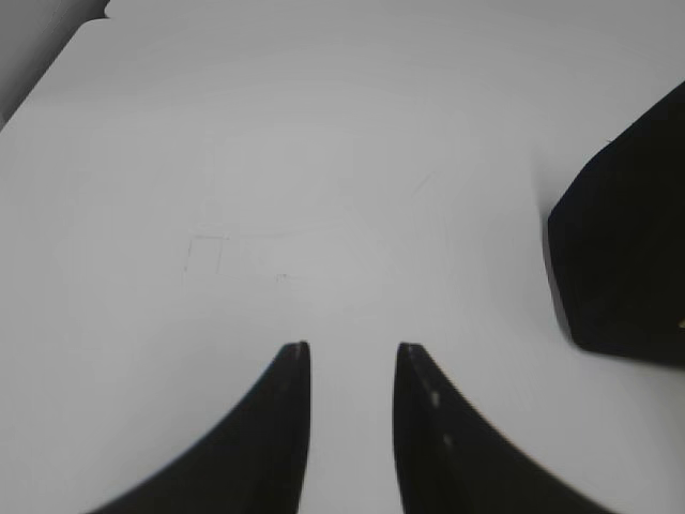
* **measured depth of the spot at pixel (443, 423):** 0.084 meters.
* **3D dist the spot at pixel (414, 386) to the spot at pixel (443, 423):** 0.013 meters.
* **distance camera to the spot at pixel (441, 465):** 0.074 meters.
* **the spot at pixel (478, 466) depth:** 0.072 meters.
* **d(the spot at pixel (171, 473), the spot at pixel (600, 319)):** 0.287 meters.
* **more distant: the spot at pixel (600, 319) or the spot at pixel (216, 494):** The spot at pixel (600, 319).
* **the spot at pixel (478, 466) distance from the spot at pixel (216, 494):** 0.035 meters.
